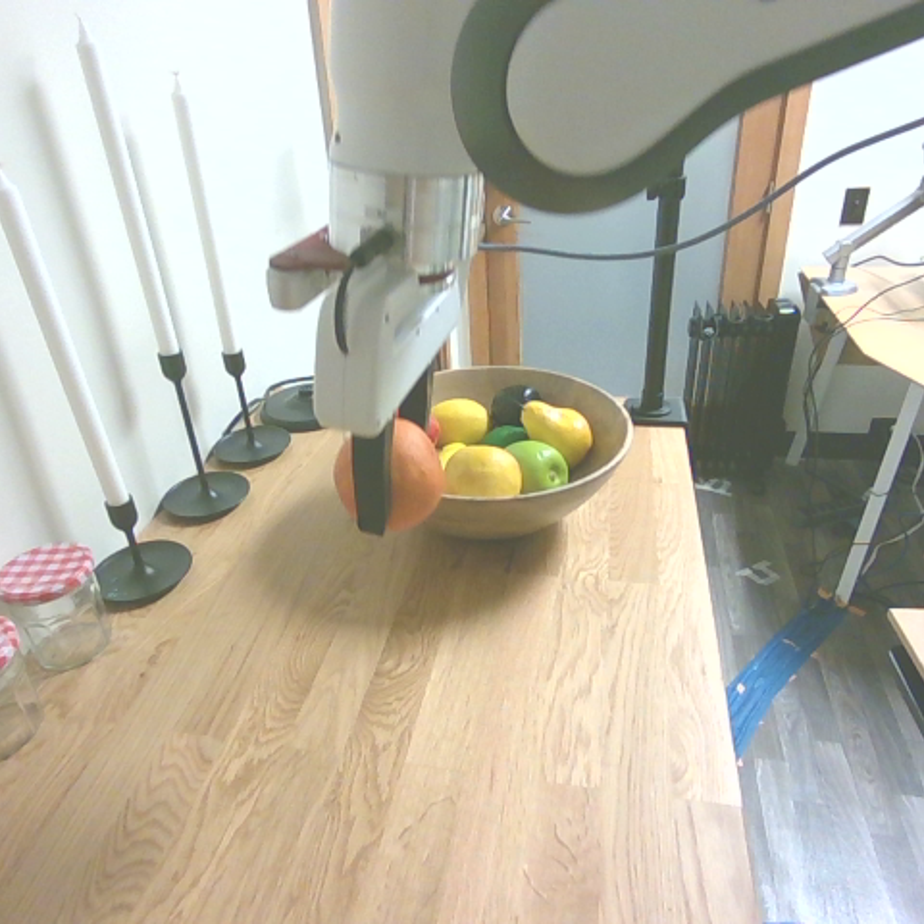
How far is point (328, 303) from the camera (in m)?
0.38
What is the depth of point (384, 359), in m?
0.38
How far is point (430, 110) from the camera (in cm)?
37.2
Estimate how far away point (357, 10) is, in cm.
35.5
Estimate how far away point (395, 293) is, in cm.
38.4
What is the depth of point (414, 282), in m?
0.41
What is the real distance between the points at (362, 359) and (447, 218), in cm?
9.2
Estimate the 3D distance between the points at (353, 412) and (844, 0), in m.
0.26
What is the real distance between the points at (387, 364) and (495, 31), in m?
0.16
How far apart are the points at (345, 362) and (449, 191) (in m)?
0.11
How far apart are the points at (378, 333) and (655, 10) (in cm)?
17.8
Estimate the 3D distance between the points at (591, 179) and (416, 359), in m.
0.18
